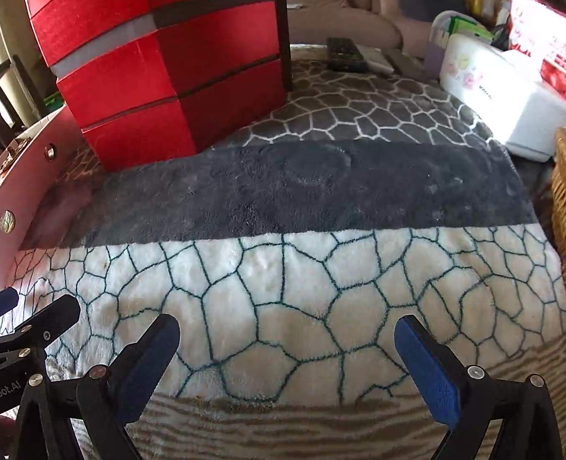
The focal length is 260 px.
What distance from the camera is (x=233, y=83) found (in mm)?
191

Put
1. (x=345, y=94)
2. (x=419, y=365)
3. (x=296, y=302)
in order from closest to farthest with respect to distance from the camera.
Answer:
(x=419, y=365)
(x=296, y=302)
(x=345, y=94)

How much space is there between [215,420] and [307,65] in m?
0.406

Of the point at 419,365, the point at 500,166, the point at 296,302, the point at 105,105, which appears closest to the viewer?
the point at 419,365

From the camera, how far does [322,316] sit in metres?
0.121

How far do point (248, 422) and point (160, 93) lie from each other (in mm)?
215

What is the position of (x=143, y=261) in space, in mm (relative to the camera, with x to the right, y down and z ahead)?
(-90, 20, 149)

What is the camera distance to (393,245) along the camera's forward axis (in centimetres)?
14.1

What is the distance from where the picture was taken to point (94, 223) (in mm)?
175

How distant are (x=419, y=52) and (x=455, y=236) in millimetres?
971

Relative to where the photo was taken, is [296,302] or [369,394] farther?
[296,302]

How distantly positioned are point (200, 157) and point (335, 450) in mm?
222

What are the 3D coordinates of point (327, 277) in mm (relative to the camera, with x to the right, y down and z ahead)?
(23, 25, 134)

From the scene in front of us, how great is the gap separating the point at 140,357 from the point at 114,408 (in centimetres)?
2.4

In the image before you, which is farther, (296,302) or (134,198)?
(134,198)

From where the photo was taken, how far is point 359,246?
14.3cm

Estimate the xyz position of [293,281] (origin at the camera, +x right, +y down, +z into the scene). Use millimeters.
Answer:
(5, 27, 134)

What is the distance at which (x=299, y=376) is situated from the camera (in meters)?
0.105

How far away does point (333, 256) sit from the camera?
0.141m

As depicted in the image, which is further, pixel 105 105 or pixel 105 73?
pixel 105 105

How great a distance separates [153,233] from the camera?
0.530ft

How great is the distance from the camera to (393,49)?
358 millimetres

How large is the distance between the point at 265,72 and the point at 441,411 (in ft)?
0.858
